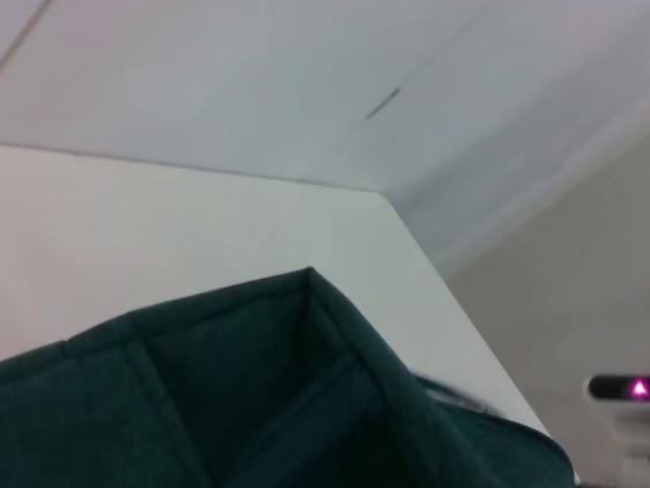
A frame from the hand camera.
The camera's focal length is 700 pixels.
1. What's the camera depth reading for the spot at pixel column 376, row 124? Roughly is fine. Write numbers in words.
Twenty-eight inches.
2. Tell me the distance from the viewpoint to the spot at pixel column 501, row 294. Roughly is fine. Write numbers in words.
Fifty-nine inches.
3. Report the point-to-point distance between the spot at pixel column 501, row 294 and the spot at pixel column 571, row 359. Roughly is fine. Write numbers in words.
Eight inches.
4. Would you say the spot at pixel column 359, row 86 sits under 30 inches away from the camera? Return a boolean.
True
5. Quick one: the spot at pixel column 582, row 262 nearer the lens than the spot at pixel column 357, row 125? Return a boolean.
False
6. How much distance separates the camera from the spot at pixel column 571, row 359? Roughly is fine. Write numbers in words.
Fifty-eight inches.
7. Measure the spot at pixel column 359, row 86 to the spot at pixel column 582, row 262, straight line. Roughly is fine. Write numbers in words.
Thirty-eight inches.
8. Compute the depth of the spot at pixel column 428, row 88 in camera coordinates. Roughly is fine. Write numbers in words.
Twenty-seven inches.
